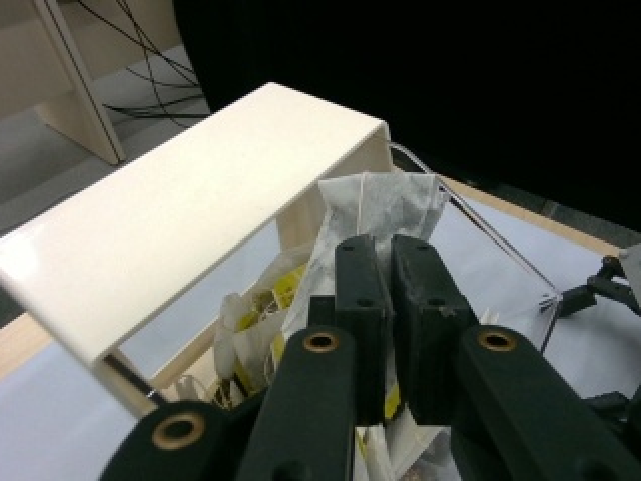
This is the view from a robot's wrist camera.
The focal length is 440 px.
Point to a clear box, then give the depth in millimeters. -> I can't see the clear box here.
Could you check which is nearer to the camera, the spot at (279, 141) or the spot at (119, 101)? -> the spot at (279, 141)
Estimate the distance from the camera to the white paper sachet at (377, 205). Use millimeters. -> approximately 129 millimetres
At what distance from the camera does the spot at (3, 153) appear? Use millimeters. -> approximately 1792 millimetres
